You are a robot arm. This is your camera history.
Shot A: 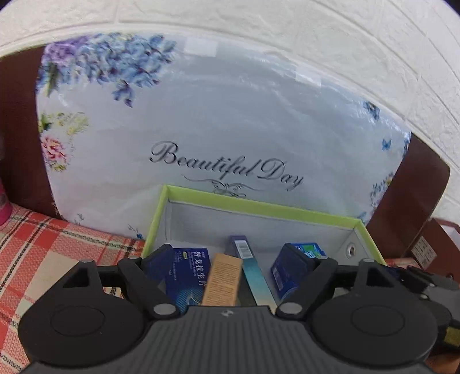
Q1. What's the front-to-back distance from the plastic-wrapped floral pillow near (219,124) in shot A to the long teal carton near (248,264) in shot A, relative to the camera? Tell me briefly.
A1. By about 3.5 centimetres.

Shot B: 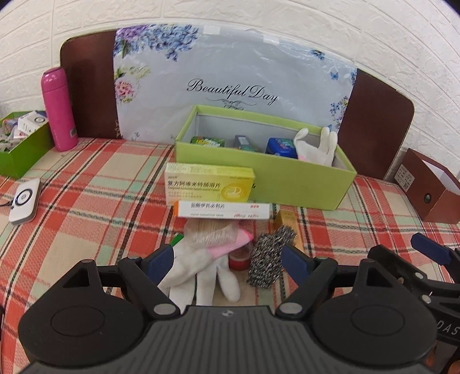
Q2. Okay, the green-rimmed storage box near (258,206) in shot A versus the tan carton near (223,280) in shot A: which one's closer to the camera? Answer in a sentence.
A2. The tan carton is the nearer one.

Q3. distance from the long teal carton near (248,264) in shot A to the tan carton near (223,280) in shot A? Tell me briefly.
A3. Close to 4.3 centimetres.

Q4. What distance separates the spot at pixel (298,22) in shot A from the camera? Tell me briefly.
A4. 16.2 centimetres, roughly.

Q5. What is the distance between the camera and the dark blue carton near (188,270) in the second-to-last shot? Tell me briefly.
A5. Roughly 23.7 centimetres from the viewpoint.

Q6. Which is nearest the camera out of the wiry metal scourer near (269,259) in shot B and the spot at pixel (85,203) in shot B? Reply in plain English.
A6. The wiry metal scourer near (269,259) in shot B, by the look of it.

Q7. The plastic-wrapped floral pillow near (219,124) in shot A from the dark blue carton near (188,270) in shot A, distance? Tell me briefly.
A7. Roughly 16.6 centimetres in a straight line.

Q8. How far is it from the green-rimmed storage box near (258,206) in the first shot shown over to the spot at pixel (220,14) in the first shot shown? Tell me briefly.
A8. 22.3 centimetres

